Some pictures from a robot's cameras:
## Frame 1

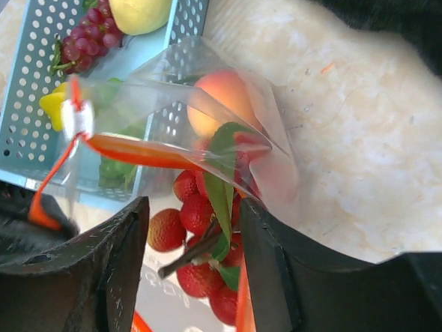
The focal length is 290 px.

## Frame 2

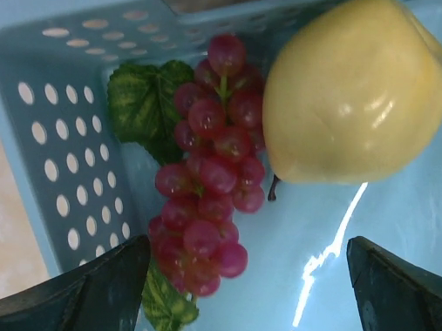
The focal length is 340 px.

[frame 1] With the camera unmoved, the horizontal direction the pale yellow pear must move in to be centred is right.
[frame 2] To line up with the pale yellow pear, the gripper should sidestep right.
